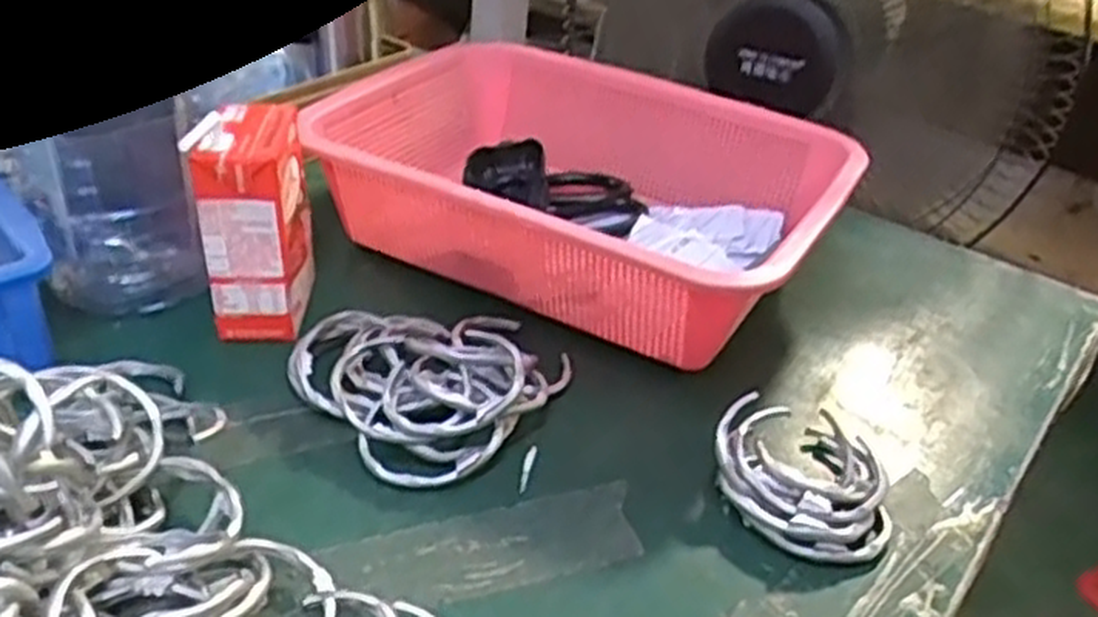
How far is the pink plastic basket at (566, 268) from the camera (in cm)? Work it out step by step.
Endpoints: (308, 106), (789, 279)
True span ≈ 31.8 cm
Span in pixels = sqrt((789 - 308)^2 + (279 - 106)^2) = 511 px
Focal length ≈ 940 px
Distance = focal length * true span / span in pixels = 940 * 31.8 / 511 = 58.5 cm
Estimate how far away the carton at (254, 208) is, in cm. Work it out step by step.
Endpoints: (233, 104), (270, 340)
True span ≈ 12.6 cm
Span in pixels = sqrt((270 - 233)^2 + (340 - 104)^2) = 239 px
Distance = focal length * true span / span in pixels = 940 * 12.6 / 239 = 49.6 cm
